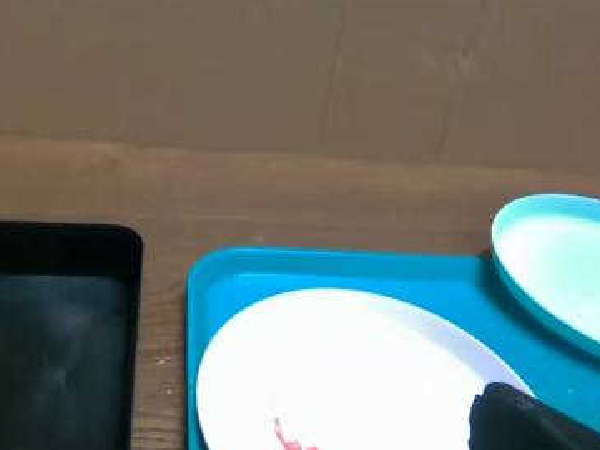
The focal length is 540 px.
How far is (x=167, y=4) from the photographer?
53.2 cm

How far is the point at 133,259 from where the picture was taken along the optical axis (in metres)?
0.360

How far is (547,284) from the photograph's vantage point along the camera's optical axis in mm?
440

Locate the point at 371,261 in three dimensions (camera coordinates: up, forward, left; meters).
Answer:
(-0.028, 0.434, -0.053)

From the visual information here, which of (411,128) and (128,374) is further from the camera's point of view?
(411,128)

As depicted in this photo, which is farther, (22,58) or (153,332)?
(22,58)

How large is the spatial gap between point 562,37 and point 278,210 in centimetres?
37.7

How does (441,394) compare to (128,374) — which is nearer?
(128,374)

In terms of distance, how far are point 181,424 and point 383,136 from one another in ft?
1.482

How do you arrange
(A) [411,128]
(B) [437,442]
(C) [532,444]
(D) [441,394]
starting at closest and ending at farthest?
(C) [532,444]
(B) [437,442]
(D) [441,394]
(A) [411,128]

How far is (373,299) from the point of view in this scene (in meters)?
0.368

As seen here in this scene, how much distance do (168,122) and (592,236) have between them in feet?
1.384

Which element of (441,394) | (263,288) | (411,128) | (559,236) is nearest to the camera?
(441,394)

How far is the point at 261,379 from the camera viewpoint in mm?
308

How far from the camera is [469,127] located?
665 millimetres

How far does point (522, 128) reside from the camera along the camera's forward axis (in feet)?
2.227

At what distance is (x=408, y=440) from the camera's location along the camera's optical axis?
302 millimetres

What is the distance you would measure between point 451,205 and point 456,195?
0.027 metres

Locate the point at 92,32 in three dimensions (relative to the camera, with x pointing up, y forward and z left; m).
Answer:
(0.201, 0.530, 0.215)

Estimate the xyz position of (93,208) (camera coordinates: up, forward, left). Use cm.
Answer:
(1.5, 45.7, 18.3)

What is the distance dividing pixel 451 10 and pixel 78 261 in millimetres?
462

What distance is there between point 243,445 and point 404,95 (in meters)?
0.468

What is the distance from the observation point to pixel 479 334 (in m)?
0.394
